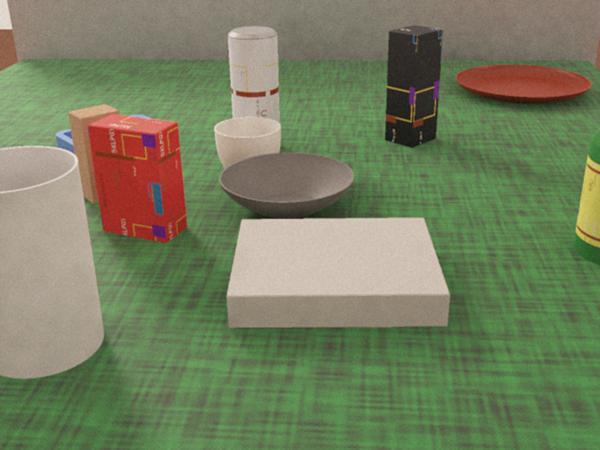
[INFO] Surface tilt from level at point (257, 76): 90 degrees
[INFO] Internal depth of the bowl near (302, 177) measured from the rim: 30 millimeters
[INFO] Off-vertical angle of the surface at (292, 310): 0 degrees
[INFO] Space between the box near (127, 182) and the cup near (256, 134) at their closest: 110 millimeters
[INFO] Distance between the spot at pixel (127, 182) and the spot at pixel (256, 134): 211 millimeters
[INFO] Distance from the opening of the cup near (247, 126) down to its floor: 47 millimeters
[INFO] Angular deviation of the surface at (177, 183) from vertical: 0 degrees
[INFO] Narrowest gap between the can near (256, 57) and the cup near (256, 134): 16 millimeters
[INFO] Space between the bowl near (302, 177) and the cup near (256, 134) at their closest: 11 millimeters
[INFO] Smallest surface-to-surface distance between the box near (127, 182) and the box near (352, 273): 64 millimeters
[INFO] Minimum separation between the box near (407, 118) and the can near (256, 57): 124 millimeters
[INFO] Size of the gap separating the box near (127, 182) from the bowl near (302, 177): 35 millimeters
